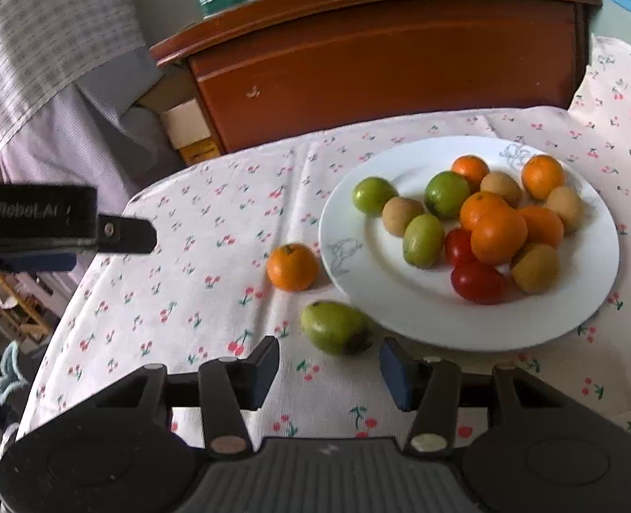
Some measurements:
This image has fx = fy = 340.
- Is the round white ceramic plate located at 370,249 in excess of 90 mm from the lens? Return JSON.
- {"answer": true}
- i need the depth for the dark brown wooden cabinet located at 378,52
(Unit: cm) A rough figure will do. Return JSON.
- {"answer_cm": 29}
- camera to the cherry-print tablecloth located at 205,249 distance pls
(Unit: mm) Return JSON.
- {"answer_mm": 277}
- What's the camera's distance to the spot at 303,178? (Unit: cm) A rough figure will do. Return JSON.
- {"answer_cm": 31}
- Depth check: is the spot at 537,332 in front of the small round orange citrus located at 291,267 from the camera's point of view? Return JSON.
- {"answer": true}
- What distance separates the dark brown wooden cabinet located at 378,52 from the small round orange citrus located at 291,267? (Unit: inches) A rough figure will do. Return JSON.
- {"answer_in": 10}
